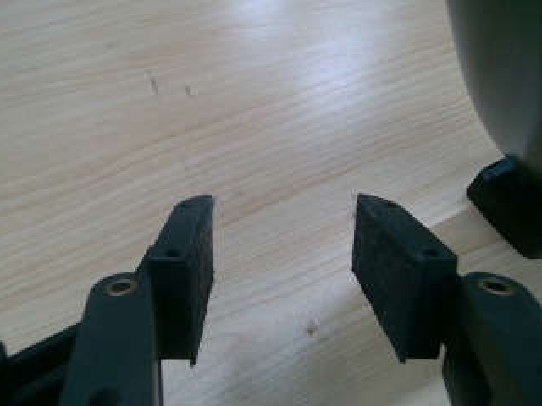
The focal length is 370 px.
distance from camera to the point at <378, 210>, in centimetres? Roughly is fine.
Approximately 10 cm.
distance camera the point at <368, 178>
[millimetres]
The camera is 204 mm from the point at <368, 178>.
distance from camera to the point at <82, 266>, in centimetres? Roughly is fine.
18 cm, roughly.
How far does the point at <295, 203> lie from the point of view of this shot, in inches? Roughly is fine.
The point at <295, 203> sits about 8 in away.
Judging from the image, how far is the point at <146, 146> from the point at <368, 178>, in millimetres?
About 134 mm, straight-line.
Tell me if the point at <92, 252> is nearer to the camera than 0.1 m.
No
